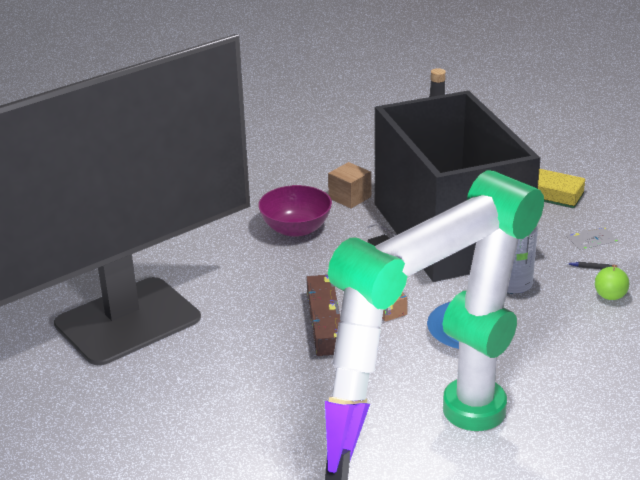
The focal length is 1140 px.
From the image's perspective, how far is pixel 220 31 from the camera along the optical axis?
3.13 meters

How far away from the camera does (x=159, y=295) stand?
205.5cm

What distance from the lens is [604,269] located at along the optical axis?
201.9cm

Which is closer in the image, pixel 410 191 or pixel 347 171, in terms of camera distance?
pixel 410 191

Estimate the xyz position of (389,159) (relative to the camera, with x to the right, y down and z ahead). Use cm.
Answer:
(13.3, -15.4, 218.6)

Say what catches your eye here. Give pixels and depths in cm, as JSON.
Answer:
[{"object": "card", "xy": [592, 238], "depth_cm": 219.9}, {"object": "cube", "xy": [349, 185], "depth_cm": 228.6}]

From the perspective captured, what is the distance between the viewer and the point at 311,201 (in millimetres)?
2285

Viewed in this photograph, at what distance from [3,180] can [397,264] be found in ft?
2.06

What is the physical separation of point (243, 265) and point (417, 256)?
0.65 meters

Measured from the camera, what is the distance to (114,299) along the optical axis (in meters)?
1.98

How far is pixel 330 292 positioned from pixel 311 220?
0.22 meters

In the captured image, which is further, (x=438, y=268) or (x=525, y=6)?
(x=525, y=6)

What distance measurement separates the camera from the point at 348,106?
271.3 cm

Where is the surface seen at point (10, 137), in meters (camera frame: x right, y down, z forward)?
(-0.463, -0.153, 1.707)

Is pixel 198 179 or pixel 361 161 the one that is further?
pixel 361 161

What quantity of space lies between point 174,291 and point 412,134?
572mm

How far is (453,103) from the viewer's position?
88.61 inches

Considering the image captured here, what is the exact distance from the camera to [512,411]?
178.5 cm
